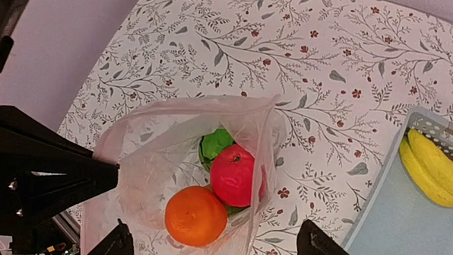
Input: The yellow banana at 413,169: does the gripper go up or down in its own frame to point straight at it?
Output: down
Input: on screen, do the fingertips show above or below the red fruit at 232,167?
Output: below
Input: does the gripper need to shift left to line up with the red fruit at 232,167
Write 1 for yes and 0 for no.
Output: 0
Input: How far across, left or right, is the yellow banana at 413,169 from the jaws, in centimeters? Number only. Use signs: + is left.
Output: -28.7
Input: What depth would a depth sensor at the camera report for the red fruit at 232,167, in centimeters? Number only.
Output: 29.2
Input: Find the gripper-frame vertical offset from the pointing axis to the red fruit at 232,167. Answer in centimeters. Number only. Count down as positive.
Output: 10.4
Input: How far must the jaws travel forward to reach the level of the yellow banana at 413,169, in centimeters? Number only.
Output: 15.3
